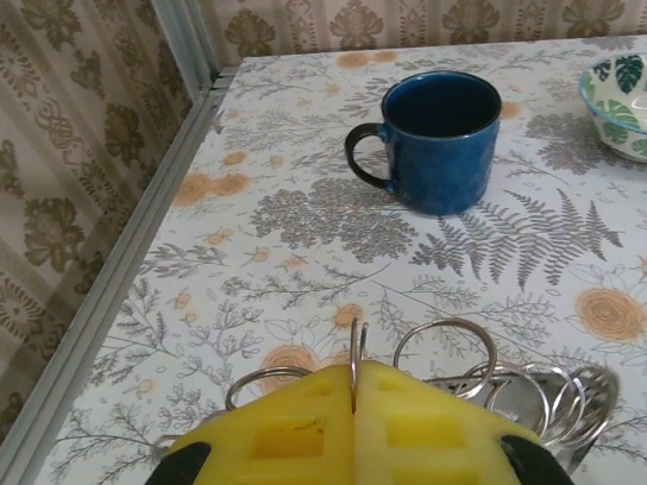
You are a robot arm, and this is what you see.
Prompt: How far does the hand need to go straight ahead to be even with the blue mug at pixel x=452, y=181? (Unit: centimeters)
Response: Still 25.6 cm.

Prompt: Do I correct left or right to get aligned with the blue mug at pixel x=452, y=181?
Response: Going by the photo, right.

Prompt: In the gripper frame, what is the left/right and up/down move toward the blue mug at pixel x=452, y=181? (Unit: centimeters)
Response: It's 7.7 cm to the right and 5.6 cm down.

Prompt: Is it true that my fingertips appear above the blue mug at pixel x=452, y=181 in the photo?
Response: No.

